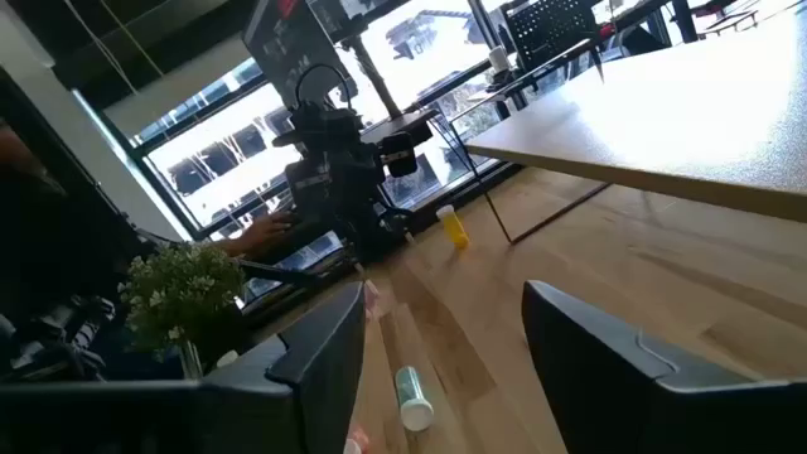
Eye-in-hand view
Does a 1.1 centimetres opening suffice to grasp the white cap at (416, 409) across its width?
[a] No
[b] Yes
[a] No
